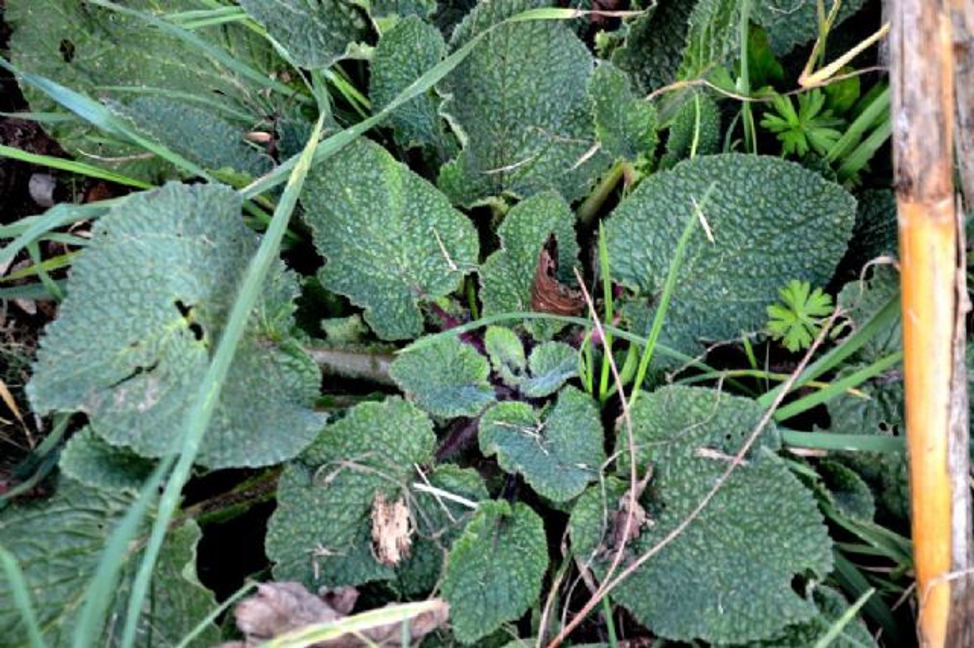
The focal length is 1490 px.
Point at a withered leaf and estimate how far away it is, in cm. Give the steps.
Position in the image: (551, 285)
Edge pixels: (548, 238), (560, 314)
Apparent size = √((560 − 548)² + (314 − 238)²) = 77 px
Physical size ≈ 3.2 cm
Distance from the camera = focal length × physical size ÷ apparent size = 1490 × 3.2 ÷ 77 = 61.9 cm
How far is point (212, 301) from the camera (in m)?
0.561
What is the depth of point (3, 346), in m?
0.622
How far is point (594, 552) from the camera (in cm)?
57.0
